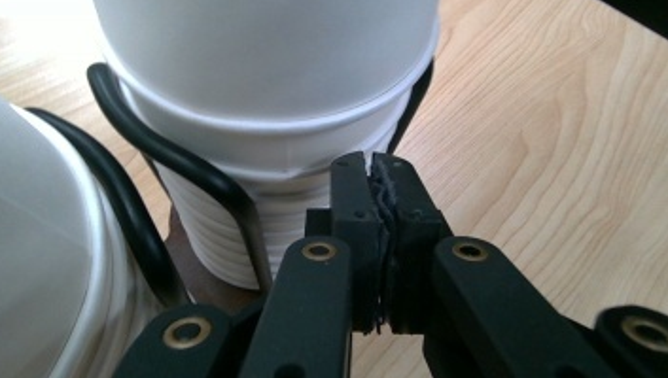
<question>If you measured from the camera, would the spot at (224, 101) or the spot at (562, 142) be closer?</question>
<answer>The spot at (224, 101)</answer>
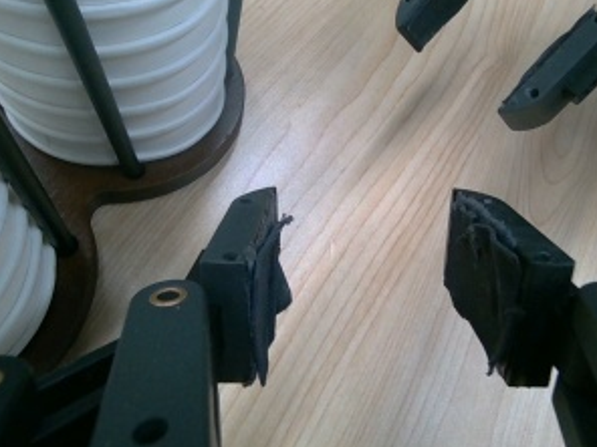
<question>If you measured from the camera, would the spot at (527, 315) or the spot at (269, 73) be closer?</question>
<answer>The spot at (527, 315)</answer>
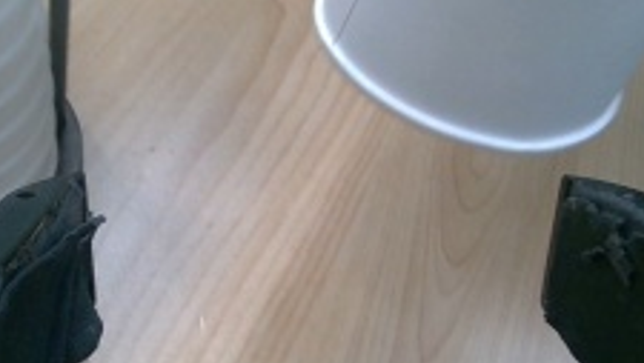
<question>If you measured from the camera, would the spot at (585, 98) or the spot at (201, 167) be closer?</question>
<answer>The spot at (585, 98)</answer>
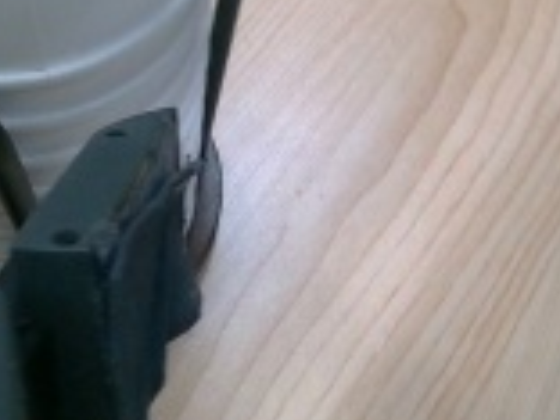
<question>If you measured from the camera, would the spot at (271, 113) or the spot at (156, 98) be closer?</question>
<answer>The spot at (156, 98)</answer>
